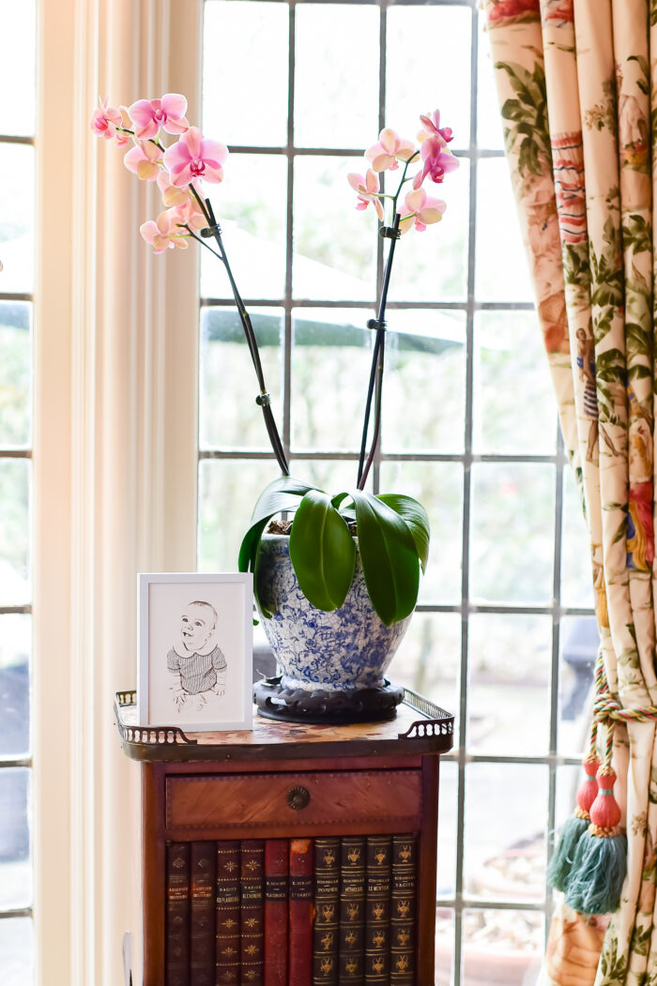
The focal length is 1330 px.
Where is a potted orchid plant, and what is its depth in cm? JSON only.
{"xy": [323, 522], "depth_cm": 164.0}
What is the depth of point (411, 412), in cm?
211.3
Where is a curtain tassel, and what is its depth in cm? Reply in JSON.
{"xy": [599, 854], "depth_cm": 183.8}
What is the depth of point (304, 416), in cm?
210.4
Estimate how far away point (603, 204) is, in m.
1.825
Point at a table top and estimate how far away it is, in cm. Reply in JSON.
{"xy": [286, 736], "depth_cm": 164.6}
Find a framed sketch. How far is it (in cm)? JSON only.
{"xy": [194, 652], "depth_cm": 166.0}
